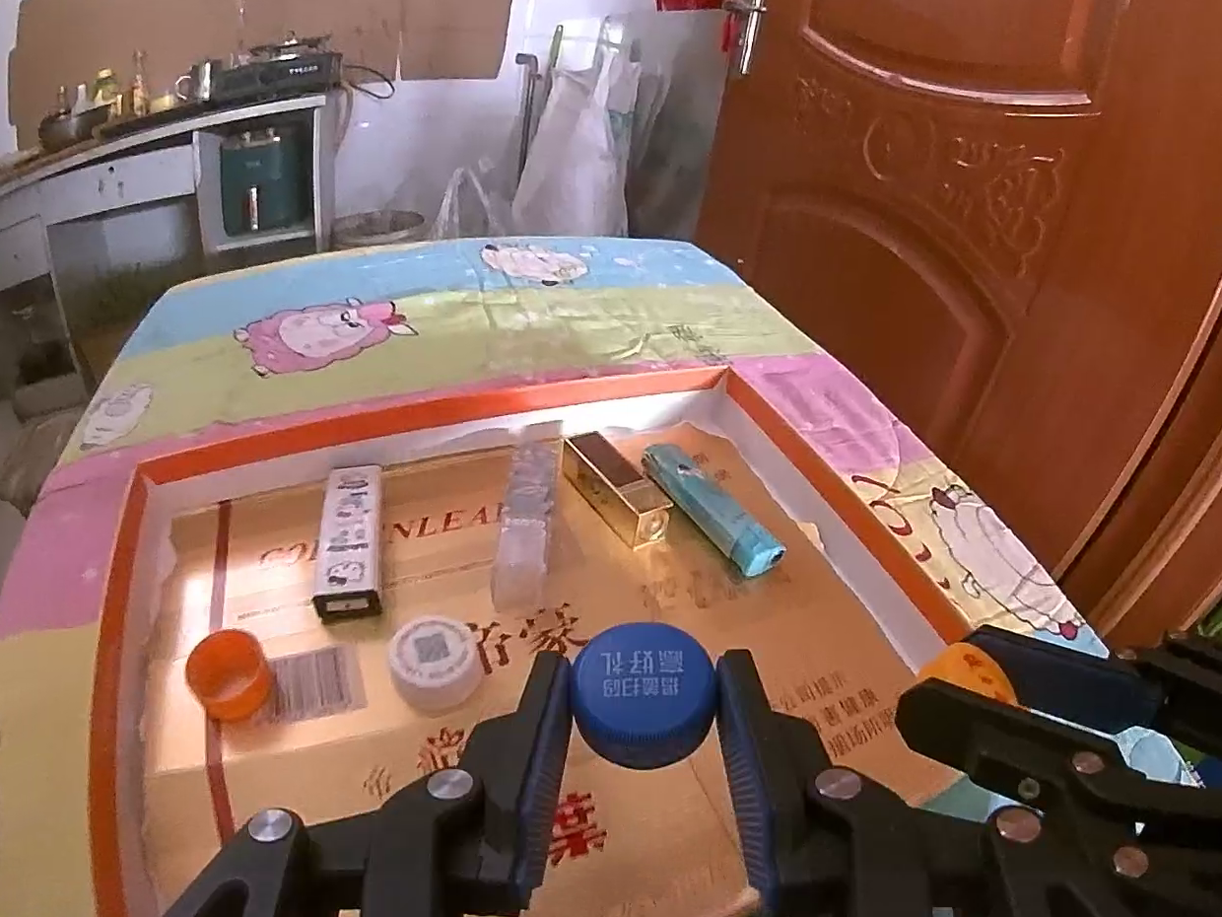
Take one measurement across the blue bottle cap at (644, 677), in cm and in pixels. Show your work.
Physical size ≈ 3.0 cm
Edges: (644, 622), (644, 770)
Size in the image = 770 − 622 = 148 px
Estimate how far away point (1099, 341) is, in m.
0.425
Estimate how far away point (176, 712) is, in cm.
14.8
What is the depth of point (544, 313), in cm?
40.6
